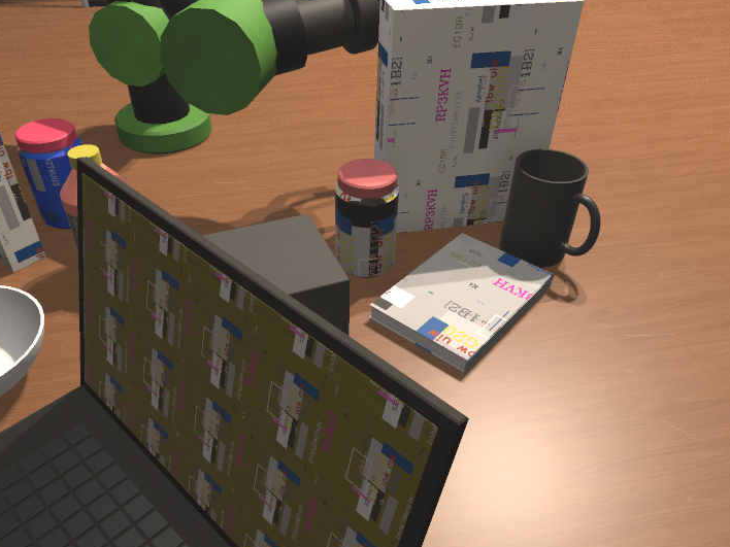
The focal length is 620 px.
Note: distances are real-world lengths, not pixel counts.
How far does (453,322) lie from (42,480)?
1.255 ft

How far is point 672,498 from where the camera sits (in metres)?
0.49

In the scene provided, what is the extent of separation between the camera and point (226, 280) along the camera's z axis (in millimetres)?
364

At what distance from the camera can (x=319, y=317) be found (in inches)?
12.84

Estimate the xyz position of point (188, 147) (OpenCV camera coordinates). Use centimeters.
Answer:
(-26.4, -18.7, 92.4)

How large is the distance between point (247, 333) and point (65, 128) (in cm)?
48.9

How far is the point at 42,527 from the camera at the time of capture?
0.44m

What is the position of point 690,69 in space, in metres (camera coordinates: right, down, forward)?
(0.630, -0.395, 1.229)

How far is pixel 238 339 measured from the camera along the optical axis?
0.37 m

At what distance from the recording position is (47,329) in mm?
619

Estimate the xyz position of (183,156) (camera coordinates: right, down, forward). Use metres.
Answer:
(-0.268, -0.173, 0.911)

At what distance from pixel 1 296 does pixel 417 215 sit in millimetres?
456

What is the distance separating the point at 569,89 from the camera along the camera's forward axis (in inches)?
44.88

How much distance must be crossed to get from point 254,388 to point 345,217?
31.1 cm

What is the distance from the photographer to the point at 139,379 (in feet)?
1.53

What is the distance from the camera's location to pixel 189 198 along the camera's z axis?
82.0 centimetres

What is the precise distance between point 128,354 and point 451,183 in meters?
0.42

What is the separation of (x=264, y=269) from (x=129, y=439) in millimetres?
182
